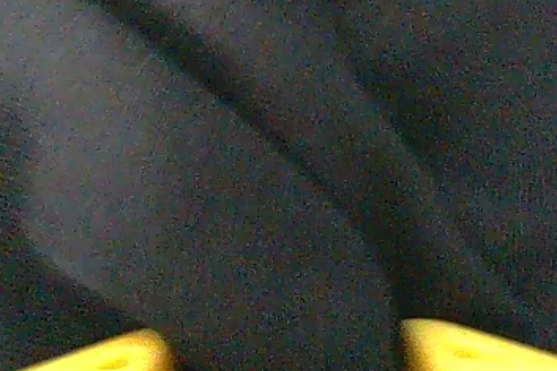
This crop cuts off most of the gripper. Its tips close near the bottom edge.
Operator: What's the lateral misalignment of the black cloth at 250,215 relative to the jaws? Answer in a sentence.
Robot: Measured sideways from the fingers, the position of the black cloth at 250,215 is 0.2 in left.
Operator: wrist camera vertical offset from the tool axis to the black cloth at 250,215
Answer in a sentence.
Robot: The up/down move of the end effector in its own frame that lines it up with the black cloth at 250,215 is 1.0 in up.
